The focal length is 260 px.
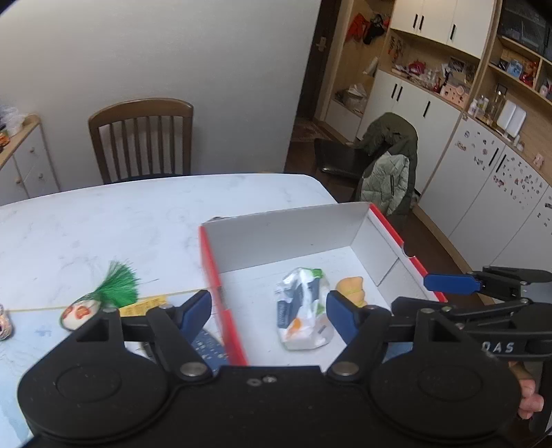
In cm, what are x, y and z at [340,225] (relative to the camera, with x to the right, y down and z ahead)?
(11.2, -1.8, 40.6)

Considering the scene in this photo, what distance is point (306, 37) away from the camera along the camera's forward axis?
856 mm

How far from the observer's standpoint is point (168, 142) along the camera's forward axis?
0.99 meters

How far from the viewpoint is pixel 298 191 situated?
0.56 m

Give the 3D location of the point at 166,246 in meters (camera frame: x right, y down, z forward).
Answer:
(-0.170, 0.015, 0.398)

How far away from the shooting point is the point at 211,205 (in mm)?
480

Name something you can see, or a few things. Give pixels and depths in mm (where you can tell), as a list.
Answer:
- marble table (104, 220): 409 mm
- yellow tag (145, 304)
- green tassel (117, 286): 328 mm
- crumpled clear plastic packet (303, 306)
- white cardboard box (293, 237): 383 mm
- orange-yellow toy (352, 289): 340 mm

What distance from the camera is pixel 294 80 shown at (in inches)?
39.71

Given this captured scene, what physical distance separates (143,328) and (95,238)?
39.4 centimetres

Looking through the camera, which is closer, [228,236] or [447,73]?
[228,236]

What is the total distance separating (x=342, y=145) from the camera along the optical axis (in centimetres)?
149.9

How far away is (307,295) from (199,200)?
287mm

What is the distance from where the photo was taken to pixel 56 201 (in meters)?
0.42

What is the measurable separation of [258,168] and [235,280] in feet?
3.46

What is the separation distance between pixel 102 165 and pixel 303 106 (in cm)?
248.4

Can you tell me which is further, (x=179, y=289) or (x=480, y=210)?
(x=480, y=210)

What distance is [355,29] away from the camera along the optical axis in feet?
6.40

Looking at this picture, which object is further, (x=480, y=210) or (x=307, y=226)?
(x=480, y=210)
